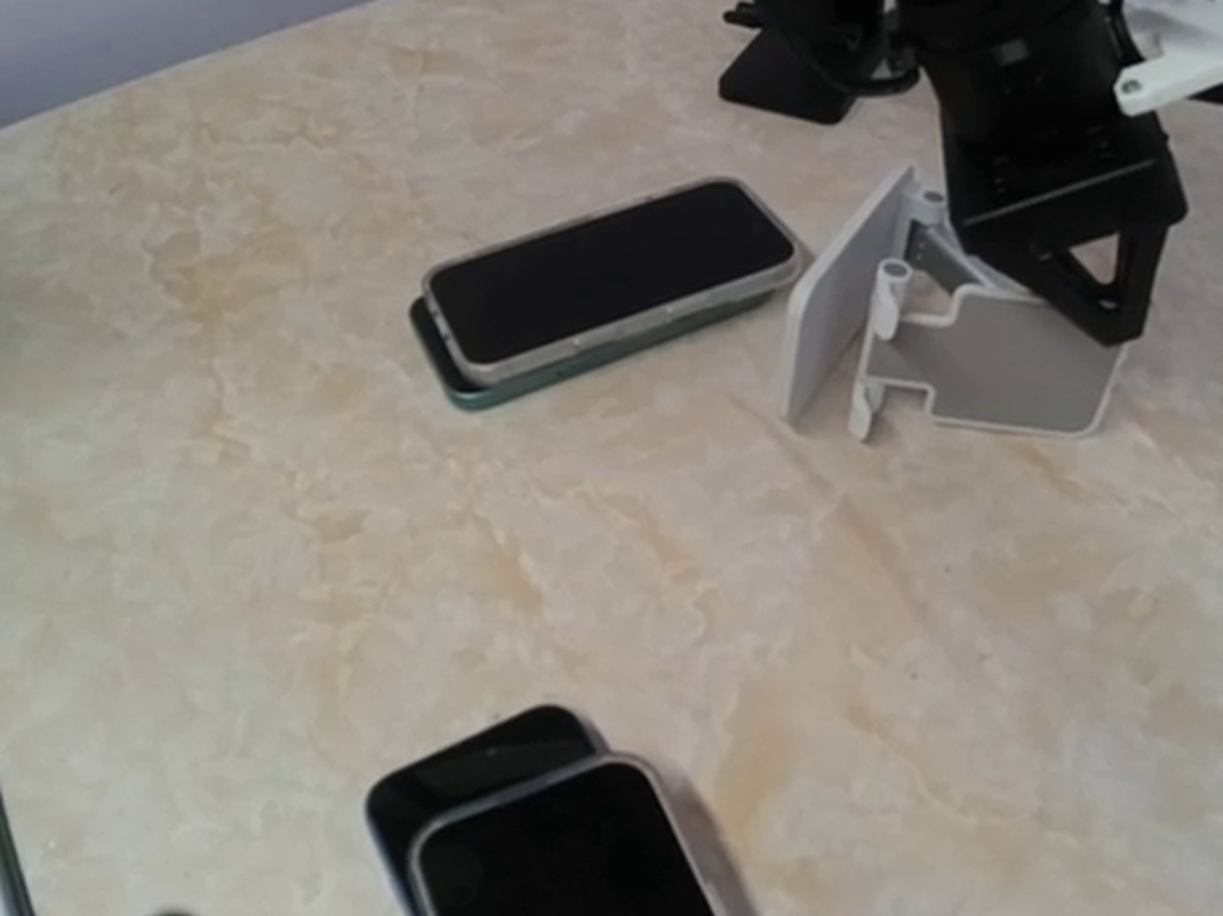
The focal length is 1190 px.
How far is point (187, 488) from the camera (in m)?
0.427
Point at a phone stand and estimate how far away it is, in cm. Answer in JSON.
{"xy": [995, 362], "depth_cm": 43.3}
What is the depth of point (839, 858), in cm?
33.2
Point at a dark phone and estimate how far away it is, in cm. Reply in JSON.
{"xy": [588, 844], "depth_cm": 31.1}
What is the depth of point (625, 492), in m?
0.431
